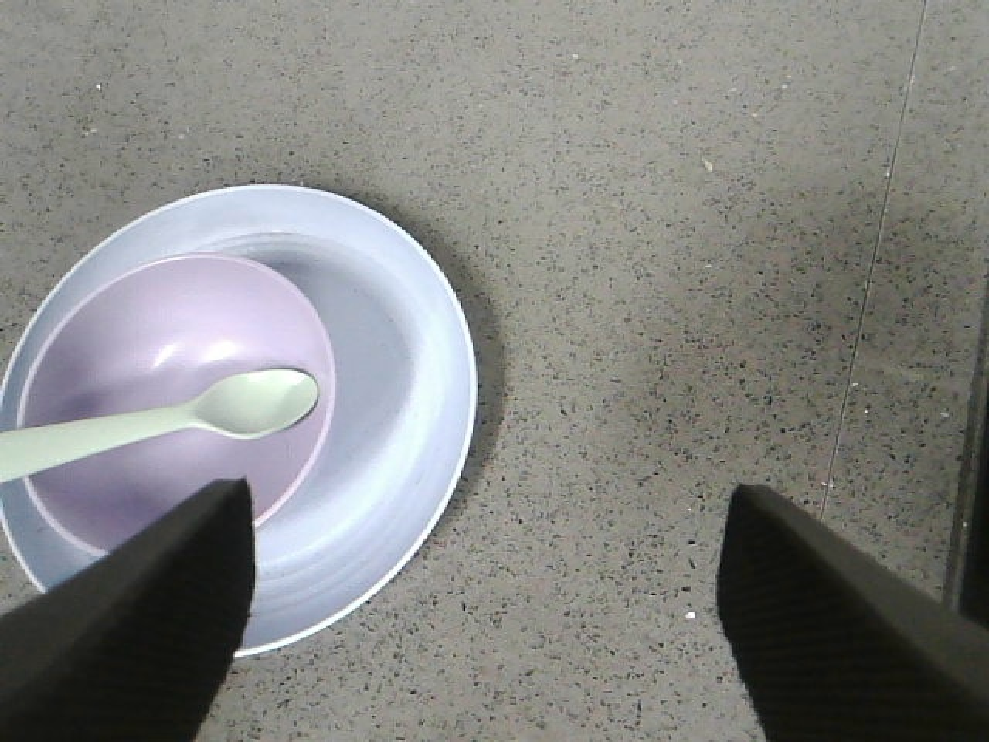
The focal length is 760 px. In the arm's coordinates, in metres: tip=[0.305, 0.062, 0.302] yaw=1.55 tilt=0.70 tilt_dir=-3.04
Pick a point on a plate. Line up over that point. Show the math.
Plate: at (373, 498)
Where the gripper would land: (534, 579)
Offset right in the image ≈ -0.073 m
Offset up in the image ≈ 0.033 m
Image right, in the arm's axes = (cos(yaw), sin(yaw)) = (cos(1.55), sin(1.55)) = (0.021, 1.000)
Image up, in the arm's axes = (-sin(yaw), cos(yaw)) = (-1.000, 0.021)
Move = offset right * image right + offset up * image up = -0.073 * (0.021, 1.000) + 0.033 * (-1.000, 0.021) = (-0.035, -0.072) m
Goal = tip + move = (0.305, 0.062) + (-0.035, -0.072) = (0.270, -0.010) m
Distance to move = sqrt((-0.035)^2 + (-0.072)^2) = 0.080 m
Already lined up (within 0.02 m)? 0.080 >= 0.02, so no
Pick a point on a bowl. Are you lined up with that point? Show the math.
Bowl: at (183, 323)
Where the gripper would land: (534, 579)
Offset right in the image ≈ -0.175 m
Offset up in the image ≈ 0.119 m
Image right, in the arm's axes = (cos(yaw), sin(yaw)) = (cos(1.55), sin(1.55)) = (0.021, 1.000)
Image up, in the arm's axes = (-sin(yaw), cos(yaw)) = (-1.000, 0.021)
Move = offset right * image right + offset up * image up = -0.175 * (0.021, 1.000) + 0.119 * (-1.000, 0.021) = (-0.123, -0.173) m
Goal = tip + move = (0.305, 0.062) + (-0.123, -0.173) = (0.182, -0.111) m
Distance to move = sqrt((-0.123)^2 + (-0.173)^2) = 0.212 m
Lined up (within 0.02 m)? 0.212 >= 0.02, so no
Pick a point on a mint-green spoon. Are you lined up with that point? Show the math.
Mint-green spoon: at (255, 402)
Where the gripper would land: (534, 579)
Offset right in the image ≈ -0.132 m
Offset up in the image ≈ 0.078 m
Image right, in the arm's axes = (cos(yaw), sin(yaw)) = (cos(1.55), sin(1.55)) = (0.021, 1.000)
Image up, in the arm's axes = (-sin(yaw), cos(yaw)) = (-1.000, 0.021)
Move = offset right * image right + offset up * image up = -0.132 * (0.021, 1.000) + 0.078 * (-1.000, 0.021) = (-0.081, -0.130) m
Goal = tip + move = (0.305, 0.062) + (-0.081, -0.130) = (0.224, -0.068) m
Distance to move = sqrt((-0.081)^2 + (-0.130)^2) = 0.153 m
Lined up (within 0.02 m)? 0.153 >= 0.02, so no
